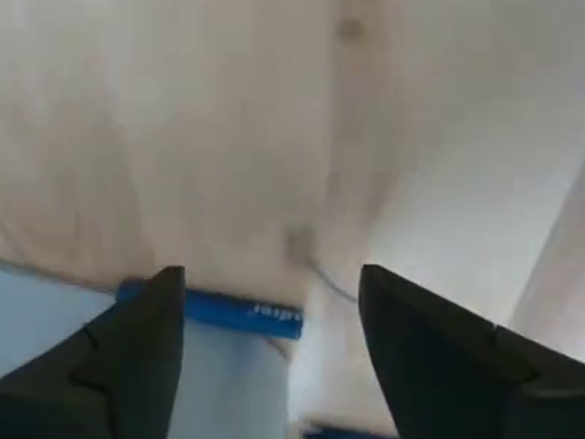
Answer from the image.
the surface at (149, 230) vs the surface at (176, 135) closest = The surface at (176, 135).
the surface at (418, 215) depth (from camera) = 10.8 centimetres.
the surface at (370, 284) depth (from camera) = 10.2 centimetres.
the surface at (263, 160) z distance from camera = 10.1 centimetres.
